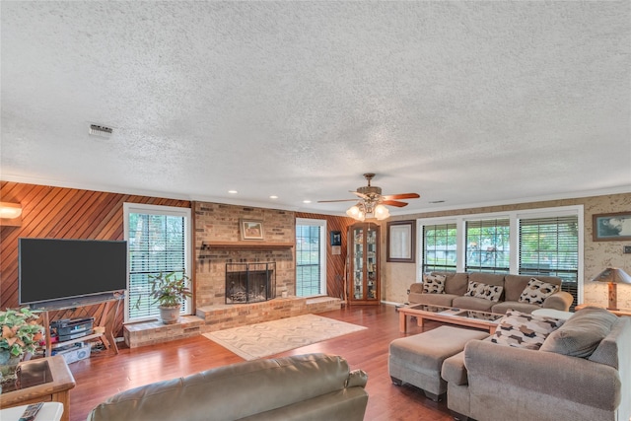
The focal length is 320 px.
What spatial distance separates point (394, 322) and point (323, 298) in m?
2.04

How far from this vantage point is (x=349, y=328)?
5.65 m

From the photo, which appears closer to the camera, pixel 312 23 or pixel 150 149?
pixel 312 23

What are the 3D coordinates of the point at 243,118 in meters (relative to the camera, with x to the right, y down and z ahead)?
(-0.51, -0.64, 2.24)

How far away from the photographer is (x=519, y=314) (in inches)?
123

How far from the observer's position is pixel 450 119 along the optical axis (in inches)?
88.3

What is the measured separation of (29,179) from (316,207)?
5059 mm

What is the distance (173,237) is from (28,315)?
11.3 ft

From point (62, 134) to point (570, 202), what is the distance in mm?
7041

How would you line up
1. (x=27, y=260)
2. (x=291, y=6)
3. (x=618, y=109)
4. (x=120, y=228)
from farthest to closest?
(x=120, y=228)
(x=27, y=260)
(x=618, y=109)
(x=291, y=6)

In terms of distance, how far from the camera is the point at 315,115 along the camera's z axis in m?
2.20

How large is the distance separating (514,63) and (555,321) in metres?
2.47

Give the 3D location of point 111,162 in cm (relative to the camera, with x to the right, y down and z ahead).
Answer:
(-217, -52, 342)

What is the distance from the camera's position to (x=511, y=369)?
2.47 m

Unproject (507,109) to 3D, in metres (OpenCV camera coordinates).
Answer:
(1.24, -0.65, 2.08)

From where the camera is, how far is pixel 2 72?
1.59 metres

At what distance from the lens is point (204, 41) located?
138cm

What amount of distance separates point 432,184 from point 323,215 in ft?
12.6

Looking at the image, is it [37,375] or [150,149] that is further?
[150,149]

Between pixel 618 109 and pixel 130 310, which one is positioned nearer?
pixel 618 109

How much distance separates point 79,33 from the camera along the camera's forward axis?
1.31 metres

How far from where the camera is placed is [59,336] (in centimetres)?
406

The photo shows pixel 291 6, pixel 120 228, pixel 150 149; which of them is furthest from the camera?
pixel 120 228
